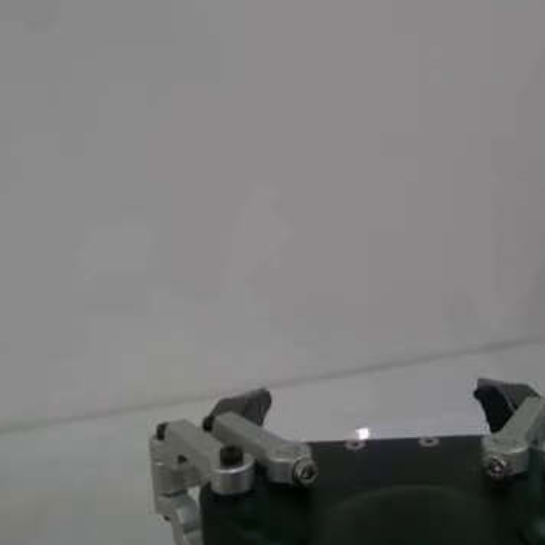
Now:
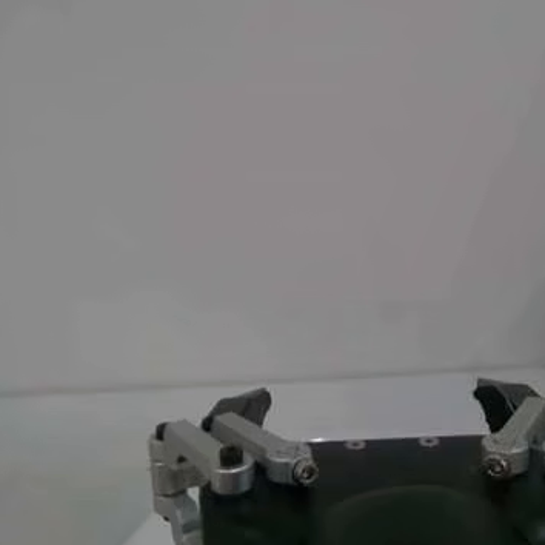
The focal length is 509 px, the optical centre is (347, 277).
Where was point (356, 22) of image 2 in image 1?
[338, 11]
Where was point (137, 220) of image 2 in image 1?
[139, 236]
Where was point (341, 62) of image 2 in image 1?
[326, 53]
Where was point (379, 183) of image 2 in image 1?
[378, 172]
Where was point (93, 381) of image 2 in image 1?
[112, 402]
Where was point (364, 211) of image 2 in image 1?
[365, 201]
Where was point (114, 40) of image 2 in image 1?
[96, 57]
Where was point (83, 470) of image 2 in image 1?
[116, 491]
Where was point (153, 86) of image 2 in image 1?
[140, 99]
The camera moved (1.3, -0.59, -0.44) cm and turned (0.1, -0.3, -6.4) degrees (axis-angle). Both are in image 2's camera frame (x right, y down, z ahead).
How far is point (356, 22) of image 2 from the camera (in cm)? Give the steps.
In image 1: (338, 11)
Lens distortion: small
Without the rotation = (338, 11) rotated by (-0.1, 0.3, 6.4) degrees = (370, 13)
Disparity in x = 370 - 356 = 14 px
Pixels from centre = 370 - 347 = 23 px
Depth = (focal length * move right - pixels from centre * move ahead) / disparity = (509 * 1.3 - 23 * (-0.44)) / 14 = (661.7 - (-10.12)) / 14 = 671.82 / 14 = 48.0 cm
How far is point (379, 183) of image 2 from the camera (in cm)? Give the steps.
In image 1: (378, 172)
Lens distortion: small
Without the rotation = (378, 172) rotated by (-0.1, 0.3, 6.4) degrees = (392, 177)
Disparity in x = 392 - 379 = 13 px
Pixels from centre = 392 - 347 = 45 px
Depth = (focal length * move right - pixels from centre * move ahead) / disparity = (509 * 1.3 - 45 * (-0.44)) / 13 = (661.7 - (-19.8)) / 13 = 681.5 / 13 = 52.4 cm
